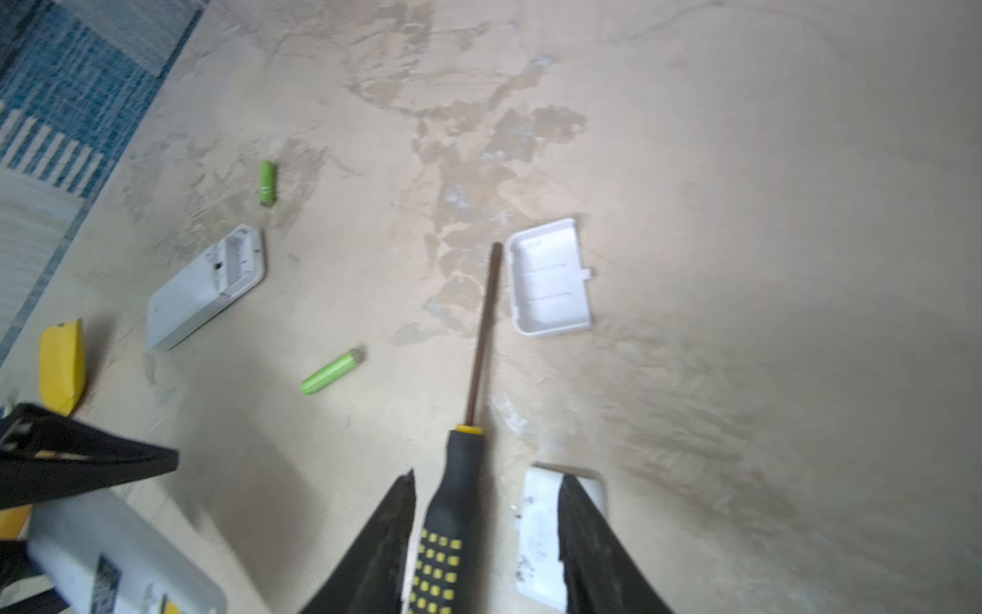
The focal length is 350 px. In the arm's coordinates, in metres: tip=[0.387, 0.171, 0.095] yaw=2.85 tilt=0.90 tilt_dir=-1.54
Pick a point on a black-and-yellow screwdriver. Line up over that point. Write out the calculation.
Black-and-yellow screwdriver: pixel (451, 505)
Spot straight below the gripper: (544, 477)
Offset right in the picture: about -0.039 m
Offset up in the picture: about -0.011 m
Picture right, in the arm's axes = (cos(yaw), sin(yaw)) = (cos(2.85), sin(2.85)) = (-0.958, 0.287)
Picture up, in the arm's axes = (-sin(yaw), cos(yaw)) = (-0.287, -0.958)
Move = offset right * picture right + offset up * picture up = -0.039 * (-0.958, 0.287) + (-0.011) * (-0.287, -0.958) = (0.041, -0.001) m
Target = tip + move = (0.387, 0.171) + (0.041, -0.001) = (0.428, 0.170) m
Length of the move = sqrt(0.041^2 + (-0.001)^2) = 0.041 m
Lined up before moving (within 0.02 m)? 0.041 >= 0.02, so no
